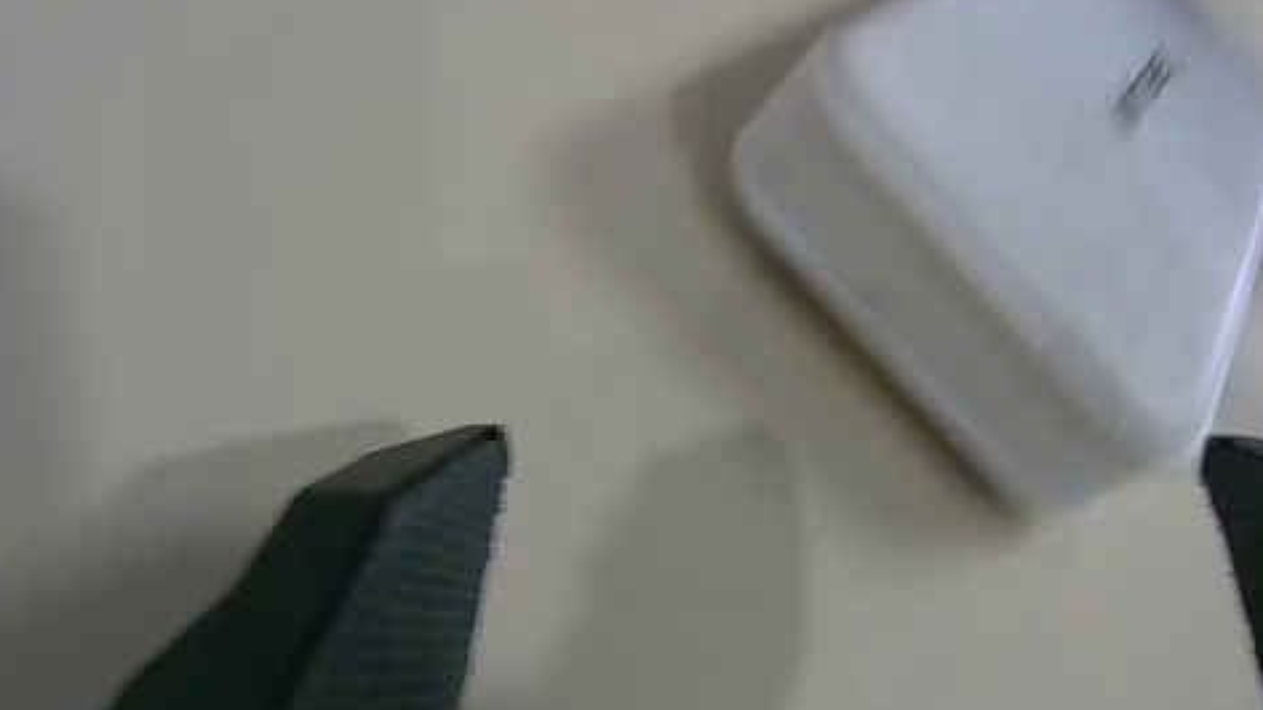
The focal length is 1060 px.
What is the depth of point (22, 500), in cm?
8.8
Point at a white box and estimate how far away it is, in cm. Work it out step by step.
Position in the image: (1013, 169)
Opposite edges: (875, 8), (1223, 381)
Size in pixels = √((1223 − 875)² + (381 − 8)²) = 510 px
Real size ≈ 7.5 cm
Depth = focal length × real size ÷ size in pixels = 1060 × 7.5 ÷ 510 = 15.6 cm
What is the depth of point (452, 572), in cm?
8.3
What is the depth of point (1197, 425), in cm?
14.7
